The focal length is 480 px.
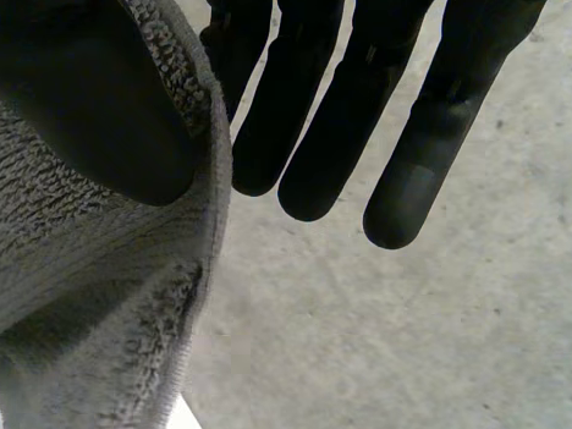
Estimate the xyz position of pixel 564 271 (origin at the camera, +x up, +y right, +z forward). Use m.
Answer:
(-0.075, 0.359, 0.647)

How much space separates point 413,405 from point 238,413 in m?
0.258

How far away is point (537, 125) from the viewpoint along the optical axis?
2.120 ft

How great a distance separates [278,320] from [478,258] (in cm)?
28.9

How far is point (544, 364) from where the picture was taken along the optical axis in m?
0.655

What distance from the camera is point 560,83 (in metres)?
0.640

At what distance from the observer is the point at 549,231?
649 mm

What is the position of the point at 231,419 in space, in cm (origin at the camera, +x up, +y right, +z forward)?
(-31.8, -8.4, 72.7)

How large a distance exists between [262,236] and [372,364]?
0.242 m

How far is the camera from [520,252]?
0.655 metres

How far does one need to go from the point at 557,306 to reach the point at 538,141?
216mm

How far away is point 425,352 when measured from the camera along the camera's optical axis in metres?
0.678

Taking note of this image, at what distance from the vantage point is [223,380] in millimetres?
727

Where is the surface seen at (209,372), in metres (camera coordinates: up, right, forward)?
(-0.244, -0.118, 0.729)

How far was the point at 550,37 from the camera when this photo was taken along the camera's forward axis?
0.639 meters

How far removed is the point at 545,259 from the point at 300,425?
41.2cm

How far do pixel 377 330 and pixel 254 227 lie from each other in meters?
0.227

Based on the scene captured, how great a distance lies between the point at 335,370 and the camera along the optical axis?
69.9cm
